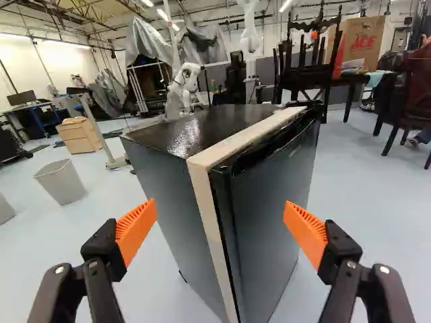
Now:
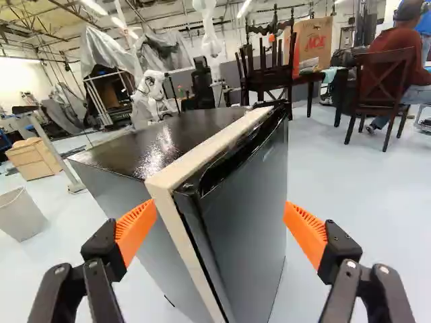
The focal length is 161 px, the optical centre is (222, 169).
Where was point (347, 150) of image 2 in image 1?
[383, 162]
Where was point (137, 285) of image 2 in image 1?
[155, 257]
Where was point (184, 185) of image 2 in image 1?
[220, 165]
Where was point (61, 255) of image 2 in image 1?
[93, 222]
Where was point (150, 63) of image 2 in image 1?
[188, 56]
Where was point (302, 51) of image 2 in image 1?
[347, 51]
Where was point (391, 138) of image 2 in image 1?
out of view
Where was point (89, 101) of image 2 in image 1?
[130, 88]
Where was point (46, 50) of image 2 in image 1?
[96, 37]
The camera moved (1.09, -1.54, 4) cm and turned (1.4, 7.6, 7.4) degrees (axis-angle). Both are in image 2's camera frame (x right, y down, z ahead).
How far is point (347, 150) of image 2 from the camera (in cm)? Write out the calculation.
In image 1: (383, 162)
Lens distortion: small
Corrected for the turn = (383, 162) rotated by (-1.4, -7.6, -7.4) degrees = (343, 149)
Parallax in x = 343 - 347 = -4 px, too small to triangulate
Depth by eye ≈ 177.3 cm
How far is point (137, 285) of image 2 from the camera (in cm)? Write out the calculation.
In image 1: (155, 257)
Lens distortion: small
Corrected for the turn = (155, 257) rotated by (-1.4, -7.6, -7.4) degrees = (141, 278)
Parallax in y = 278 - 285 = -7 px, too small to triangulate
Depth by eye ≈ 91.1 cm
